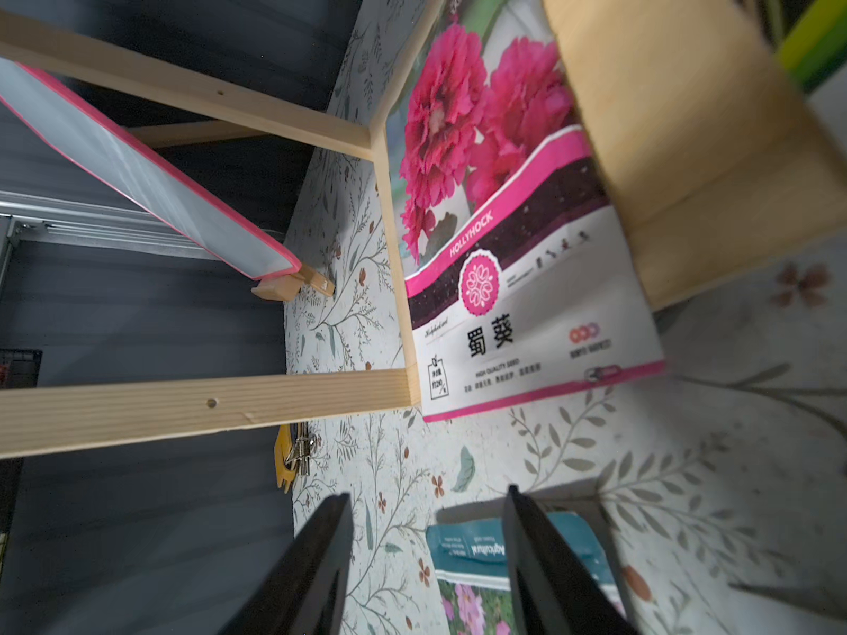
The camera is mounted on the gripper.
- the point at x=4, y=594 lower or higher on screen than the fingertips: lower
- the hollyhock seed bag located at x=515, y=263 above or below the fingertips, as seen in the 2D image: above
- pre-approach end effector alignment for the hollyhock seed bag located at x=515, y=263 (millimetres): right by 30, then up by 44
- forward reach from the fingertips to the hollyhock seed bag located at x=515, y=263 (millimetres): 61
